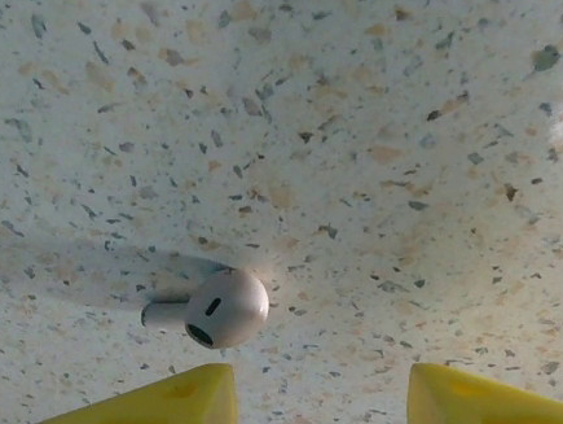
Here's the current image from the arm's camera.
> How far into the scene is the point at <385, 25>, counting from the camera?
The camera is separated from the point at <385, 25> by 6.9 cm.
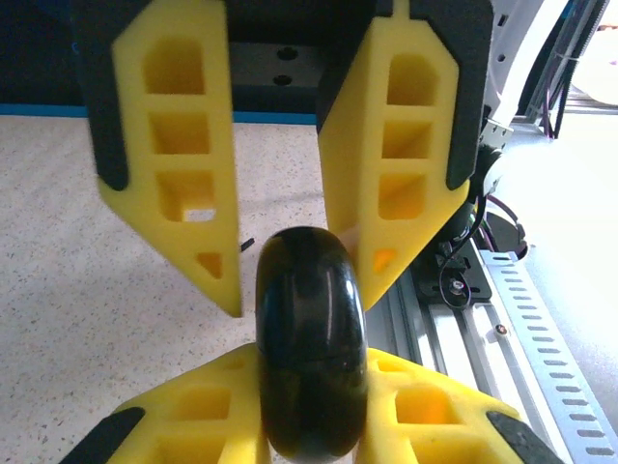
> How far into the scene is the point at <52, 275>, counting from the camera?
The camera is separated from the point at <52, 275> by 36.1 cm.
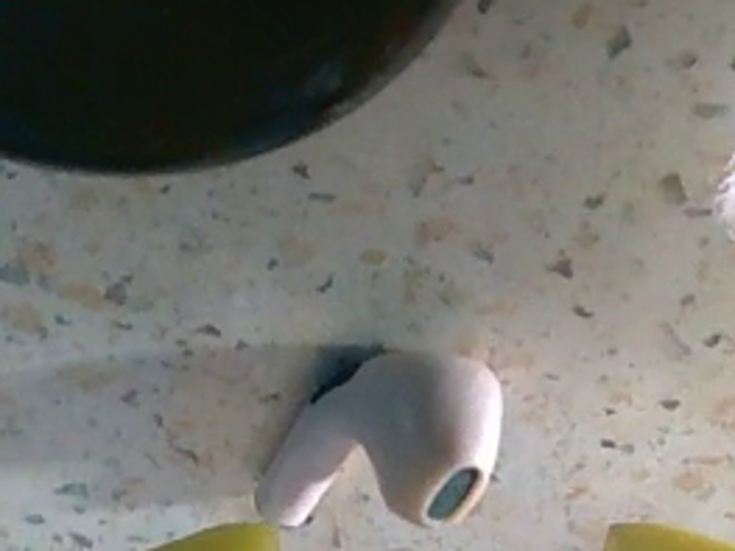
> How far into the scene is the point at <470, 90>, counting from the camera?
The camera is separated from the point at <470, 90> by 8.7 cm.
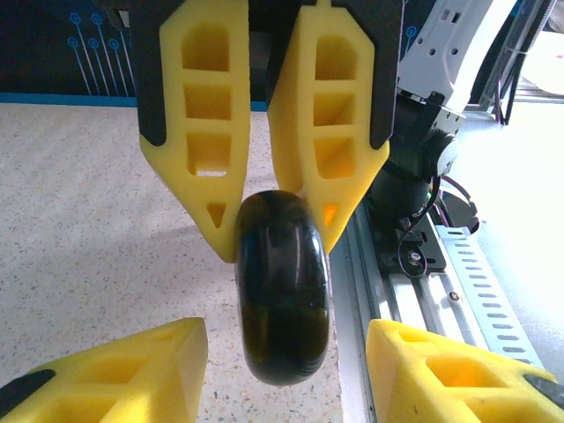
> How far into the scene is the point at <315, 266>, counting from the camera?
The camera is separated from the point at <315, 266> by 7.3 cm.
